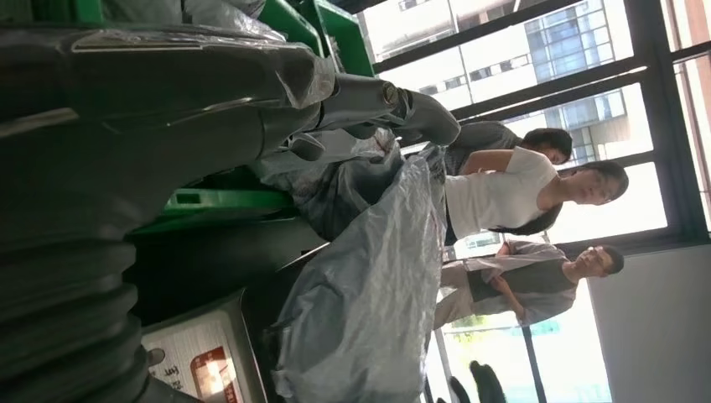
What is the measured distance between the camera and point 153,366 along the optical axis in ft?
0.958

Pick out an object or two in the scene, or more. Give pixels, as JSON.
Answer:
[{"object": "package", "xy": [369, 295]}]

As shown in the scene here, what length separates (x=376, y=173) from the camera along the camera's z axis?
36.9 centimetres

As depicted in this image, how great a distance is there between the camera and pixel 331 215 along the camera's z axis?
38.1cm
